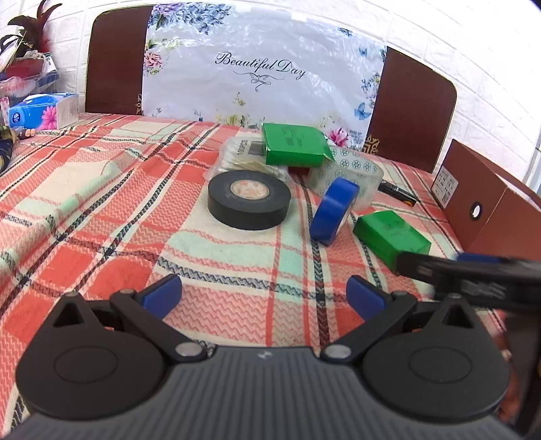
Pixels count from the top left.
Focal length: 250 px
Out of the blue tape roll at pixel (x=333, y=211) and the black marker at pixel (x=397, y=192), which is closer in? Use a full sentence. Out of the blue tape roll at pixel (x=333, y=211) and the black marker at pixel (x=397, y=192), closest to the camera is the blue tape roll.
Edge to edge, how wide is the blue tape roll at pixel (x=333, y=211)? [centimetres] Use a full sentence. Measured across, the blue tape roll at pixel (x=333, y=211) comes to 2.1 cm.
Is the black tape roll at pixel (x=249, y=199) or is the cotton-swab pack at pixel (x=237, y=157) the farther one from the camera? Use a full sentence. As for the black tape roll at pixel (x=249, y=199) and the cotton-swab pack at pixel (x=237, y=157), the farther away is the cotton-swab pack.
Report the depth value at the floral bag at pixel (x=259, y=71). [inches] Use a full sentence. The depth of the floral bag at pixel (x=259, y=71) is 15.7 in.
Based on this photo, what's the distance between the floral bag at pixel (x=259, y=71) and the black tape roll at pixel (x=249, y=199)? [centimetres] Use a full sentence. The real-world distance between the floral bag at pixel (x=259, y=71) and the black tape roll at pixel (x=249, y=199) is approximately 31.1 cm.
